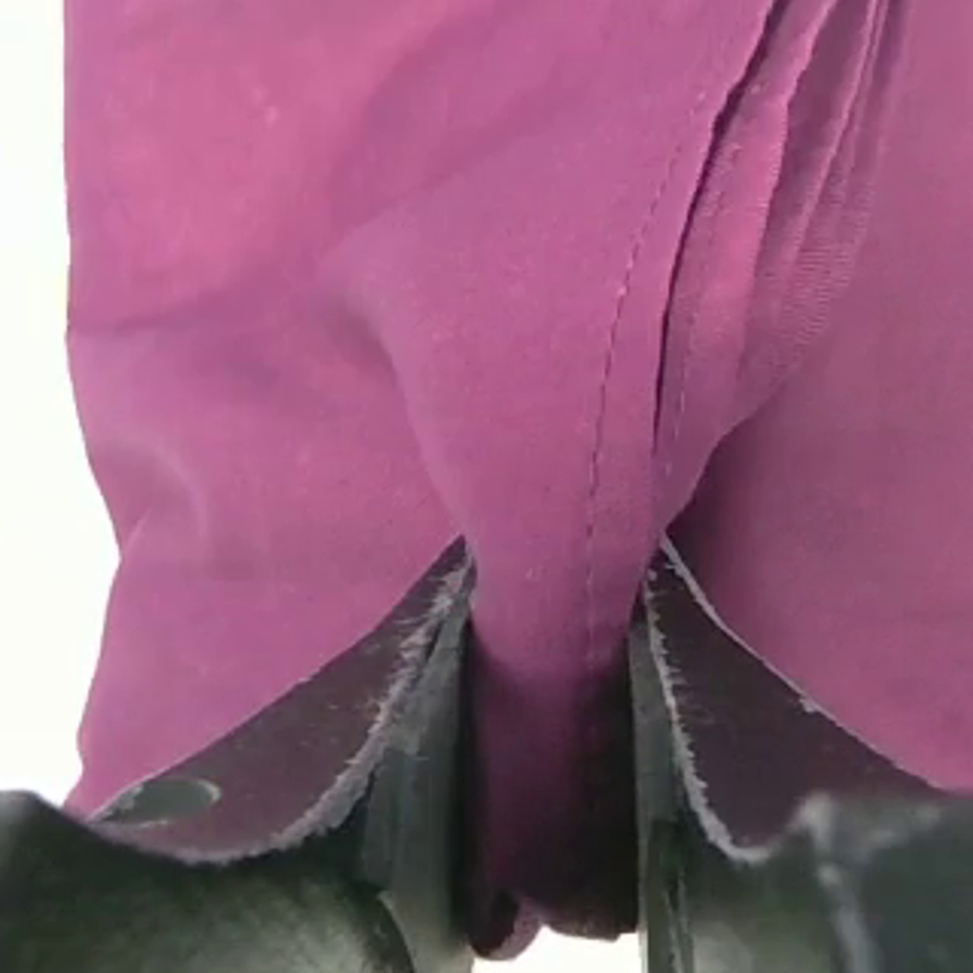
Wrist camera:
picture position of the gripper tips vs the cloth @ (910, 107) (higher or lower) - lower
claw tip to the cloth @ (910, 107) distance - 4 inches
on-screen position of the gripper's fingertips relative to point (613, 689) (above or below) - above
